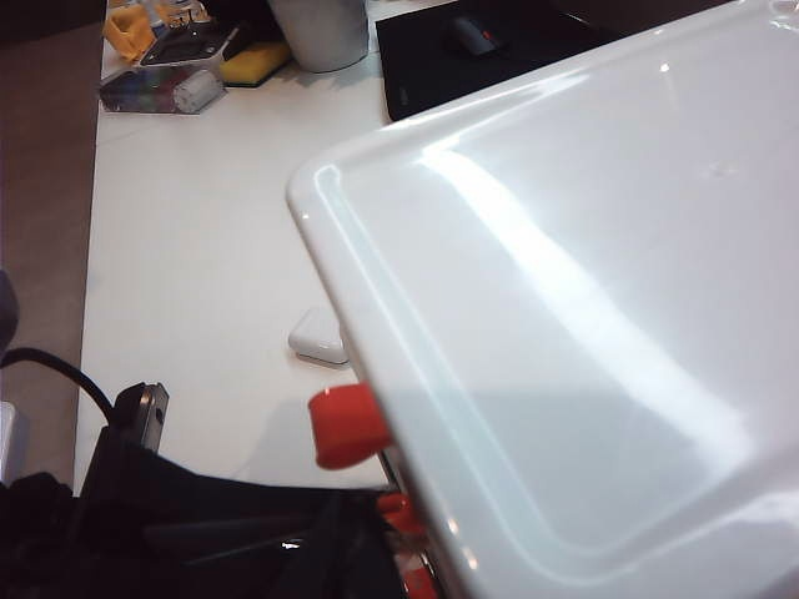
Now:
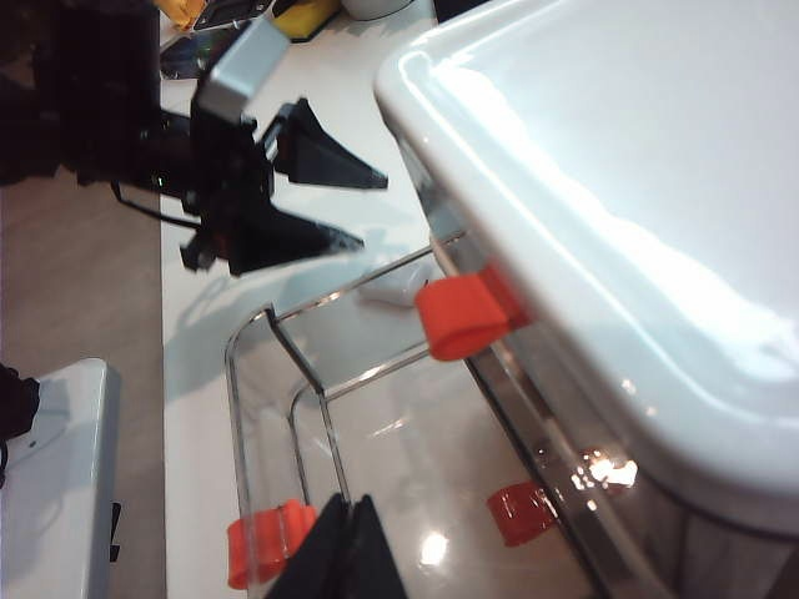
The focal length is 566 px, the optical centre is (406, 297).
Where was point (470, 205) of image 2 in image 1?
[355, 331]
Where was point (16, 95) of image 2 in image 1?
out of view
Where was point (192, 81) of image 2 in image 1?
[136, 115]
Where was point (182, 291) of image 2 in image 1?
[103, 333]
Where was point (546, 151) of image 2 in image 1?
[429, 284]
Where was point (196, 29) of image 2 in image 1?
[143, 64]
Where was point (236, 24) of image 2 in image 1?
[185, 64]
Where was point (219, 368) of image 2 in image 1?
hidden
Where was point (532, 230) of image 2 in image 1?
[405, 367]
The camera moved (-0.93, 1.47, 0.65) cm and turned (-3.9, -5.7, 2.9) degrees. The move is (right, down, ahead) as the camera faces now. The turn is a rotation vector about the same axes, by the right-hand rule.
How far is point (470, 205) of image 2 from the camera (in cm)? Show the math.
In image 1: (355, 331)
Lens distortion: small
Corrected for the turn = (355, 331) rotated by (3.9, 5.7, -2.9) degrees = (412, 293)
Disparity in y = 293 - 205 = 88 px
Pixels from centre = 293 - 297 = -4 px
Depth = (focal length · move down - pixels from centre · move ahead) / disparity = (566 · 1.47 - (-4) · 0.65) / 88 = (832.02 - (-2.6)) / 88 = 834.62 / 88 = 9.5 cm
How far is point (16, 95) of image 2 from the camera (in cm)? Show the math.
In image 1: out of view, so can't triangulate
Depth ≈ 33.1 cm
